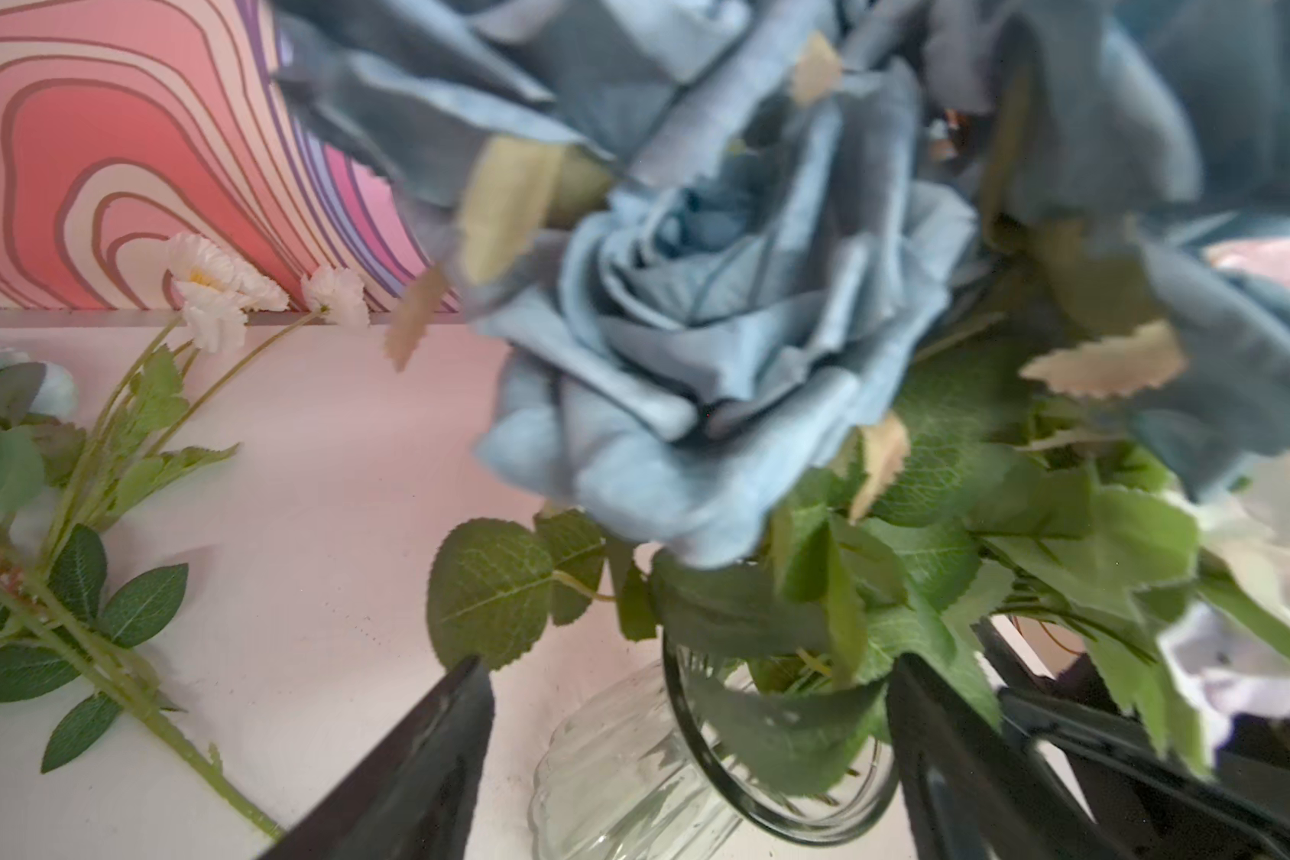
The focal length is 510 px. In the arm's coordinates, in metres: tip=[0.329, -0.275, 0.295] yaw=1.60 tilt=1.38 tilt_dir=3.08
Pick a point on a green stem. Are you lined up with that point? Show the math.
Green stem: pixel (142, 709)
Spot straight below the gripper: below the image
Gap right in the image ≈ -0.170 m
Gap up in the image ≈ 0.070 m
Image right, in the arm's axes = (cos(yaw), sin(yaw)) = (cos(1.60), sin(1.60)) = (-0.029, 1.000)
Image up, in the arm's axes = (-sin(yaw), cos(yaw)) = (-1.000, -0.029)
Move = gap right × image right + gap up × image up = -0.170 × (-0.029, 1.000) + 0.070 × (-1.000, -0.029) = (-0.065, -0.172) m
New position = tip + move = (0.329, -0.275) + (-0.065, -0.172) = (0.264, -0.447) m
Length of the move = √((-0.065)² + (-0.172)²) = 0.184 m
Lined up (within 0.02 m)? 0.184 ≥ 0.02, so no
